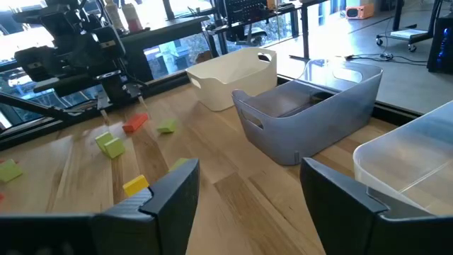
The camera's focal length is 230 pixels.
Operator: Suppose the light green cube @ [167, 127] were carried across to the other side of the gripper. Would the gripper then be to the left of it, as the camera sees it?
a) yes
b) no
Robot: a) yes
Operator: Should someone push the light green block @ [115, 149] leftward, as the camera sees it, to bring it within the gripper's reach?
a) no
b) yes
Robot: a) no
